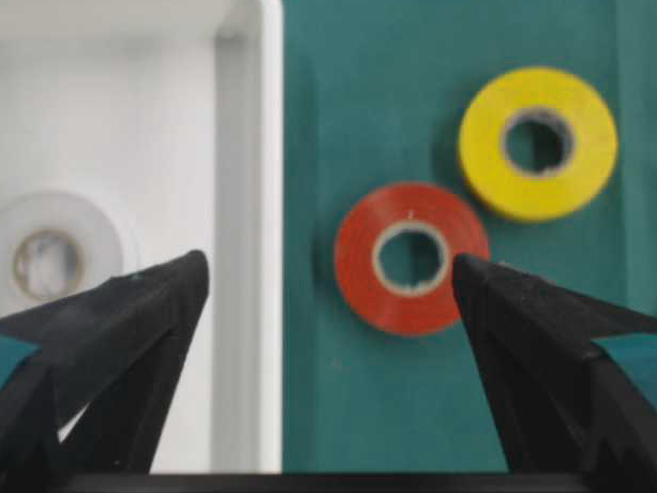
Distance of the spot at (295, 9) from the lens, in cm? Answer in JSON. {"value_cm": 36.6}
Out of the spot at (196, 111) and the spot at (256, 431), which is closer in? Answer in JSON. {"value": "spot at (256, 431)"}
How far away does the spot at (656, 125) sit from the point where this was shot, in cm? Answer in JSON. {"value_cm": 34.8}
Along the viewing direction, how far away is the spot at (578, 153), in cm? Answer in JSON. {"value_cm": 33.0}
